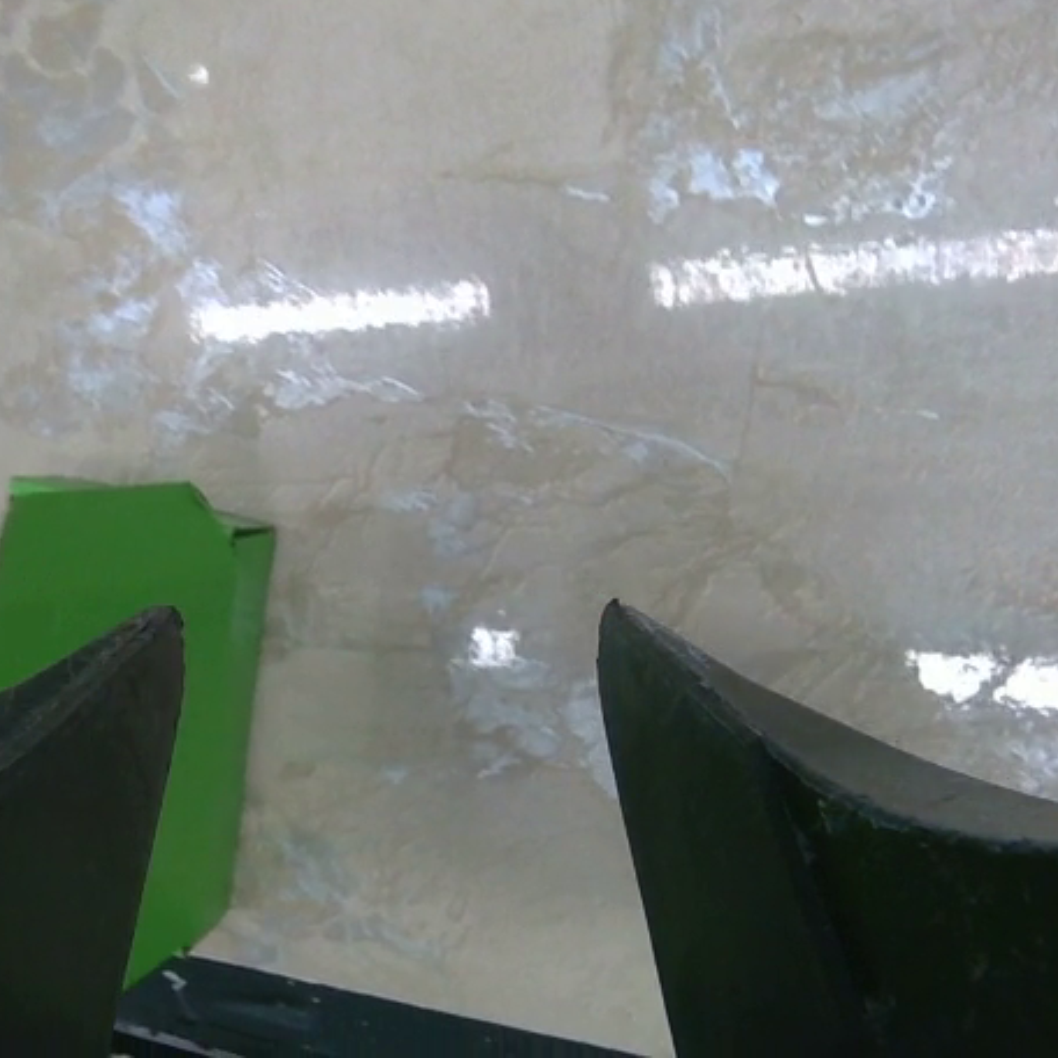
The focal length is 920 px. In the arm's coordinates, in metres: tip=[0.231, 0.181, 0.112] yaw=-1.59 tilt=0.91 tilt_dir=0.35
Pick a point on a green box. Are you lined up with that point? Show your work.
Green box: at (89, 553)
Spot straight below the gripper: (549, 567)
Gap right in the picture ≈ -0.085 m
Gap up in the picture ≈ 0.006 m
Picture right, in the arm's axes = (cos(yaw), sin(yaw)) = (cos(-1.59), sin(-1.59)) = (-0.019, -1.000)
Picture up, in the arm's axes = (-sin(yaw), cos(yaw)) = (1.000, -0.019)
Move = gap right × picture right + gap up × picture up = -0.085 × (-0.019, -1.000) + 0.006 × (1.000, -0.019) = (0.008, 0.085) m
Target = tip + move = (0.231, 0.181) + (0.008, 0.085) = (0.239, 0.266) m
Distance to move = √(0.008² + 0.085²) = 0.085 m
Lined up (within 0.02 m)? 0.085 ≥ 0.02, so no
